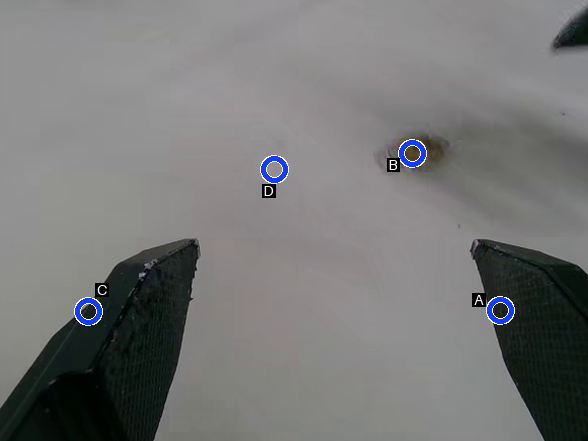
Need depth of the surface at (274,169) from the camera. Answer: Roughly 22.9cm from the viewpoint.
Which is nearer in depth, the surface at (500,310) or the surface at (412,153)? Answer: Going with the surface at (500,310).
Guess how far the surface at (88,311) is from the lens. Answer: About 6.7cm from the camera.
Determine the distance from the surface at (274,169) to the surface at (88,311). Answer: My estimate is 17.0cm.
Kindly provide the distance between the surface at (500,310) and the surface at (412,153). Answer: About 18.1cm apart.
